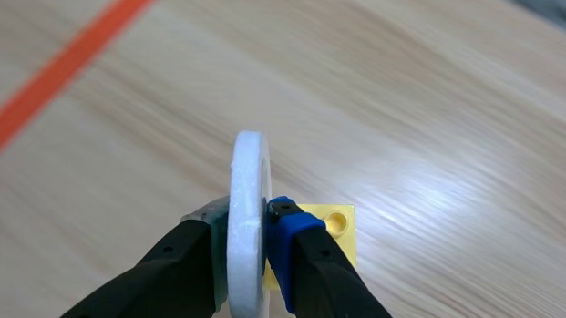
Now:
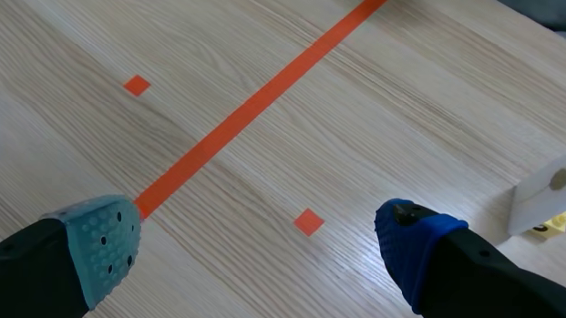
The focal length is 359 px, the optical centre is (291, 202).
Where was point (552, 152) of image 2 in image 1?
[500, 228]
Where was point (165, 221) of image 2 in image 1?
out of view
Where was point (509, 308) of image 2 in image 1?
on the gripper
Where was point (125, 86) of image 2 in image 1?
out of view
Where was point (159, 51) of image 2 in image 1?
out of view
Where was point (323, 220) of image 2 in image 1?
out of view
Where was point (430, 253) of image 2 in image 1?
on the gripper
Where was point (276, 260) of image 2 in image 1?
out of view
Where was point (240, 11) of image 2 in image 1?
out of view
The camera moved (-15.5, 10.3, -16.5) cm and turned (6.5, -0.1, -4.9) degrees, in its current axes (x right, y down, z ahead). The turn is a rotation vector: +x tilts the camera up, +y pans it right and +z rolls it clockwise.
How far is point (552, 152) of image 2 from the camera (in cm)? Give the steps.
In image 1: (500, 228)
Lens distortion: too large to triangulate
Depth by eye ≈ 37.3 cm
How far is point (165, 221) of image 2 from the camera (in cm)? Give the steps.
In image 1: out of view, so can't triangulate
Depth by eye ≈ 30.4 cm
